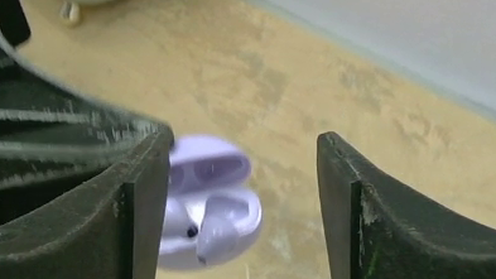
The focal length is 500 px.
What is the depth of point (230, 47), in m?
0.560
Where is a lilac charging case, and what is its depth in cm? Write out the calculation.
Pixel: (211, 225)
Endpoints: (207, 267), (221, 139)
Size in pixels = sqrt((221 - 207)^2 + (267 - 139)^2) = 129 px
Real size: about 4.6 cm
Depth = focal length * real size / size in pixels = 500 * 4.6 / 129 = 17.8 cm
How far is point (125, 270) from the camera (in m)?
0.097
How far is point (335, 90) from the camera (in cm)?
52.3
